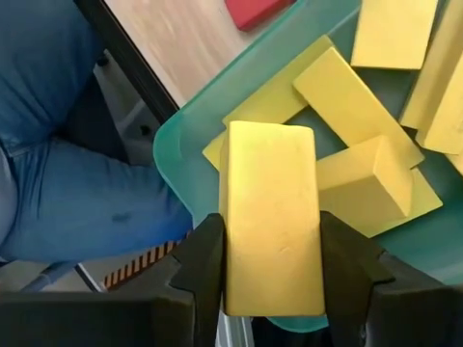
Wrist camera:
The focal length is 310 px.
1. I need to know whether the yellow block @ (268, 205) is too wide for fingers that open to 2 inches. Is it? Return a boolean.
false
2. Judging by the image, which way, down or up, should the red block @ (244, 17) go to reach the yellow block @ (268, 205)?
down
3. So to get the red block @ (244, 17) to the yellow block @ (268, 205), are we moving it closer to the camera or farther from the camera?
closer
